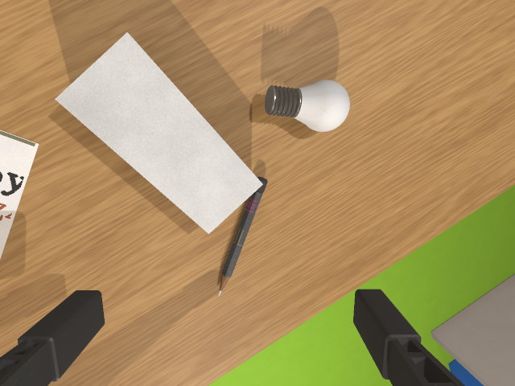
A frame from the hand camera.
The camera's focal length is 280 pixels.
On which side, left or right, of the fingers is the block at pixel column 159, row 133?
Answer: left
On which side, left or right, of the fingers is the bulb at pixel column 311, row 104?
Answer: right
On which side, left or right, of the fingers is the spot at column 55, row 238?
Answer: left
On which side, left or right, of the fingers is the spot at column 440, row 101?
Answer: right
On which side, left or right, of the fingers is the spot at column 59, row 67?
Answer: left
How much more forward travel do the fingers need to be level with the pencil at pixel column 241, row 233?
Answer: approx. 3.7 in
